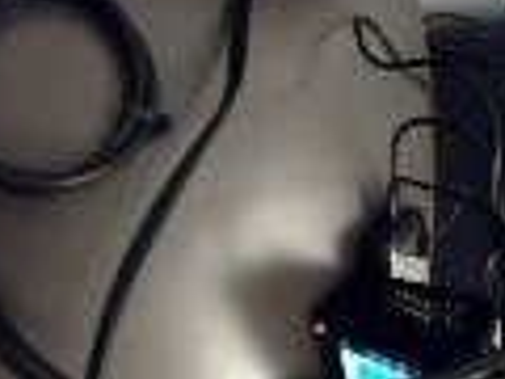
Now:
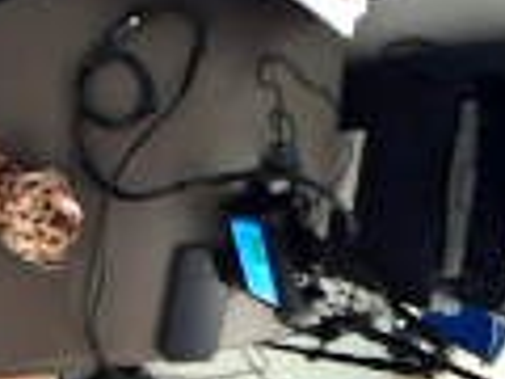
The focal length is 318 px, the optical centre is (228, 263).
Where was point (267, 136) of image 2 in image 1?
[365, 156]
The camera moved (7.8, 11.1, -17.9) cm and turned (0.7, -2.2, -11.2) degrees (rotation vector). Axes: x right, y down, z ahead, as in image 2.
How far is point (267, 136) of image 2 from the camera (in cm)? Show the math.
In image 1: (365, 156)
Lens distortion: too large to triangulate
Depth by eye ≈ 40.4 cm
